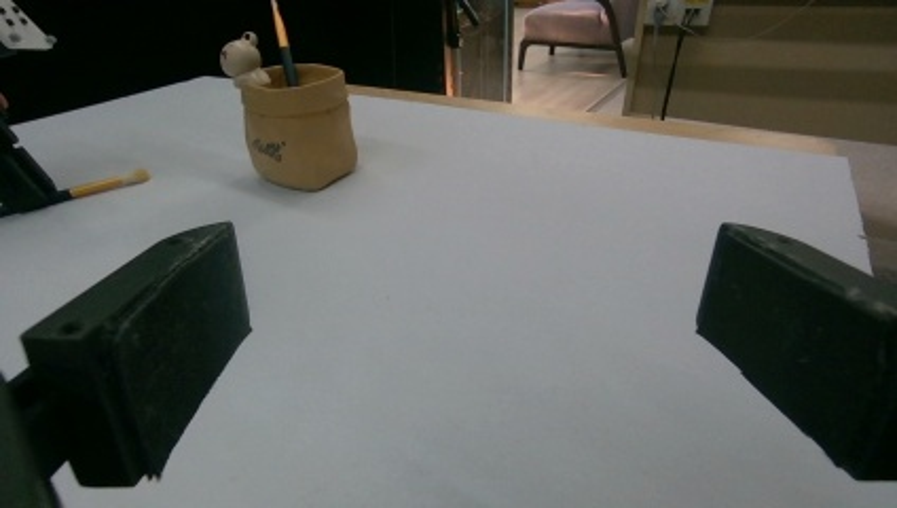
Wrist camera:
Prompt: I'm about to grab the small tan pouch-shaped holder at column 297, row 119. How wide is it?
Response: About 0.077 meters.

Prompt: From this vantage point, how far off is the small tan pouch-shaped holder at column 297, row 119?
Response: About 0.314 meters.

